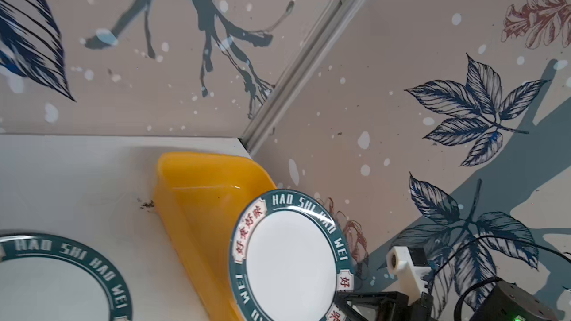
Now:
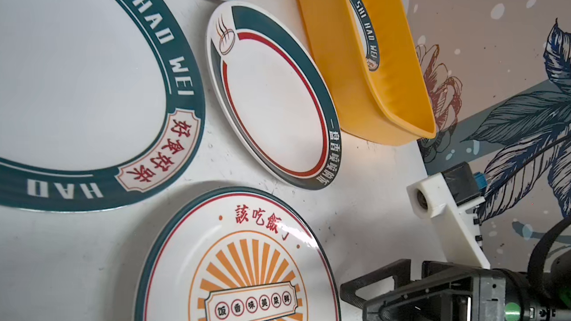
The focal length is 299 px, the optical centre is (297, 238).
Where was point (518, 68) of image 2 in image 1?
[397, 209]
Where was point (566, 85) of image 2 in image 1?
[437, 218]
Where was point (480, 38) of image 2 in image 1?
[360, 190]
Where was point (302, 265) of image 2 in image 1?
out of view
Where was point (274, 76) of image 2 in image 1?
out of view
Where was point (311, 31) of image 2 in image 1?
[201, 298]
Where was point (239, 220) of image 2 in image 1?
out of view
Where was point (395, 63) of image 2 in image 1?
hidden
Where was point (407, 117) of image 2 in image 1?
hidden
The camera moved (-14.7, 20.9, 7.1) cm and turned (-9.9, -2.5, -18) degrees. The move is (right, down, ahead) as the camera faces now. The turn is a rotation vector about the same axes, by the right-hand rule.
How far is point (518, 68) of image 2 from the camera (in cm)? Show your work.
In image 1: (397, 209)
Lens distortion: small, but non-square pixels can throw off triangulation
Estimated depth ≈ 57.0 cm
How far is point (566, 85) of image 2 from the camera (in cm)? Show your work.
In image 1: (437, 218)
Lens distortion: small, but non-square pixels can throw off triangulation
Estimated depth ≈ 53.2 cm
